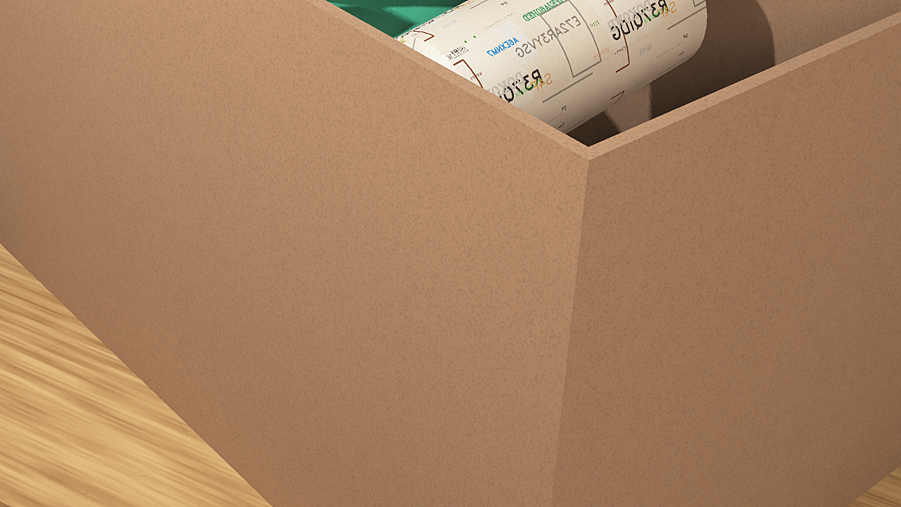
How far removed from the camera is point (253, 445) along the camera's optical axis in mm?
526

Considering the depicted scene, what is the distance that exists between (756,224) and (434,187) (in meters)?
0.093

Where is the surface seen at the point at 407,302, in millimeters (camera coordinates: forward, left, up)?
(406, 12, -14)

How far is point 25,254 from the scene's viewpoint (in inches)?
25.52

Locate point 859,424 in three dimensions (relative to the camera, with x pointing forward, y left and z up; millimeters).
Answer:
(514, -151, -63)

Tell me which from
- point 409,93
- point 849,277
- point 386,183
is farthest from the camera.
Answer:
point 849,277

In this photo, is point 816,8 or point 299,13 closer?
point 299,13

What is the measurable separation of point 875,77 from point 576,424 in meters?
0.133

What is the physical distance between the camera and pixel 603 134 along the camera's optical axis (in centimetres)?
69.7

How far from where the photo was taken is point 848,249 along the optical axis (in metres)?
0.439

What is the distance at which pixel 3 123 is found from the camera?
24.00 inches

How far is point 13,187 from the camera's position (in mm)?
629

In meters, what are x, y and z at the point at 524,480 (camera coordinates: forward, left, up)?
(0.391, -0.021, -0.064)

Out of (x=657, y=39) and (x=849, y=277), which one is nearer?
(x=849, y=277)

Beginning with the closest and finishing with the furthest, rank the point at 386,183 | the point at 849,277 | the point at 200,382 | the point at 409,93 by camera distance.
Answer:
the point at 409,93 < the point at 386,183 < the point at 849,277 < the point at 200,382

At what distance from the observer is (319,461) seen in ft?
1.598

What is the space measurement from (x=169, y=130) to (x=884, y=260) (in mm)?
248

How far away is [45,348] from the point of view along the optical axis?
0.607 metres

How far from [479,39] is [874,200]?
157 millimetres

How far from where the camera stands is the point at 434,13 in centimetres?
61.6

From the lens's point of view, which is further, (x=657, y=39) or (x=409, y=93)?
(x=657, y=39)

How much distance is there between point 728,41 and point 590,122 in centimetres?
10.6

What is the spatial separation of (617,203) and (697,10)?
24.5cm
